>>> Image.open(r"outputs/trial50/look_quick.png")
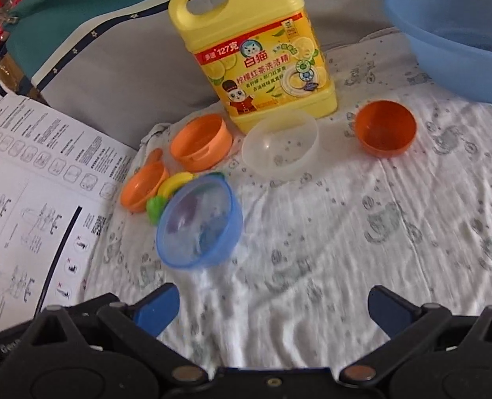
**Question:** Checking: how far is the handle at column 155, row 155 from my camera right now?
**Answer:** The depth is 0.503 meters.

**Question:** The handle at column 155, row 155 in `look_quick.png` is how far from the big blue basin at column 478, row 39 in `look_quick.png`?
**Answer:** Looks like 0.595 meters.

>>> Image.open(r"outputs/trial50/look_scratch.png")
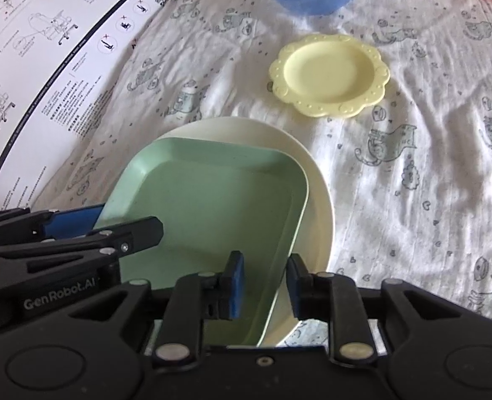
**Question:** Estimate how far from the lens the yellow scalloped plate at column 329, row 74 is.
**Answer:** Maybe 0.239 meters.

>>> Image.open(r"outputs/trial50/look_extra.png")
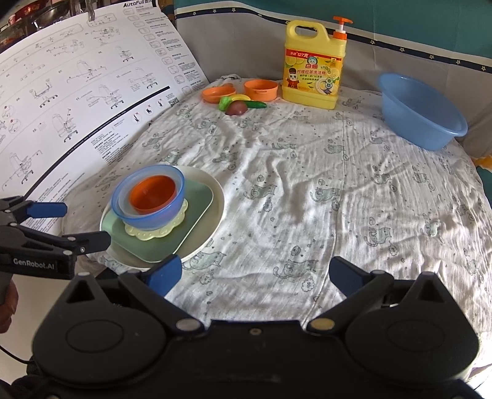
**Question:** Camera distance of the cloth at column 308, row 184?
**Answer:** Around 0.347 meters.

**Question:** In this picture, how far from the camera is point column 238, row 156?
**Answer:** Maybe 0.395 meters.

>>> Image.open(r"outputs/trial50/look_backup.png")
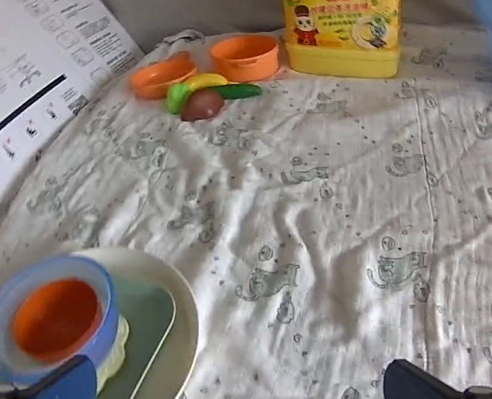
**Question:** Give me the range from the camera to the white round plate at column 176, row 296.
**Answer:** About 0.307 meters from the camera.

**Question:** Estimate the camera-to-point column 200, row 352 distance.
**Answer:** Around 0.288 meters.

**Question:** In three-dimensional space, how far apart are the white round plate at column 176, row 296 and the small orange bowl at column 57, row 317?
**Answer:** 0.087 meters

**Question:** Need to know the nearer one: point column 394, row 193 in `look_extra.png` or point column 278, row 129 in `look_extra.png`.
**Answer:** Point column 394, row 193 in `look_extra.png`, it seems.

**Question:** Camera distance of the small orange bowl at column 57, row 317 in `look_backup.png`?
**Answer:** Maybe 0.285 meters.

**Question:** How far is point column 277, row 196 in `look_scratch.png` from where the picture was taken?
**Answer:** Roughly 0.176 meters from the viewpoint.

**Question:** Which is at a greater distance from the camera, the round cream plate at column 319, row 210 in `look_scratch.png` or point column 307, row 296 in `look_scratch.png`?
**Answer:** the round cream plate at column 319, row 210 in `look_scratch.png`

